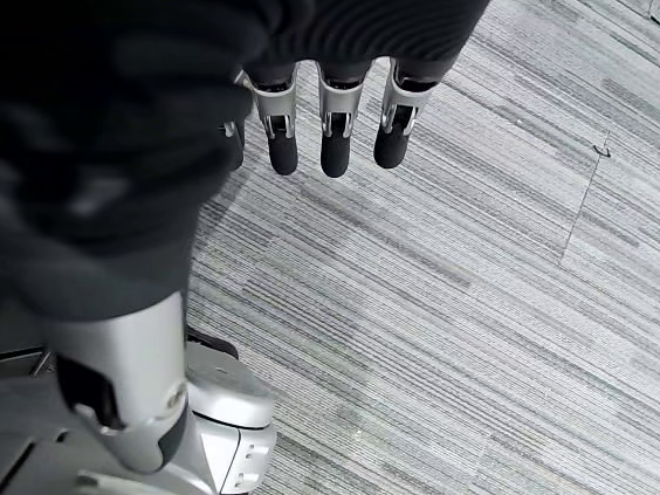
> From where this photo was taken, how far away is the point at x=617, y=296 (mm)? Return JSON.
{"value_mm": 672}
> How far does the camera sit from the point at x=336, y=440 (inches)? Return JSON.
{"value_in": 21.6}
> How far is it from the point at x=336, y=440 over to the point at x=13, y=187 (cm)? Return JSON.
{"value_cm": 56.7}
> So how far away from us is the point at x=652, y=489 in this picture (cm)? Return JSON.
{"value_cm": 61.3}
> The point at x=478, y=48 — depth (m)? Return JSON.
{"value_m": 0.731}
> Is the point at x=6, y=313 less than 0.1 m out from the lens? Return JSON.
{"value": false}
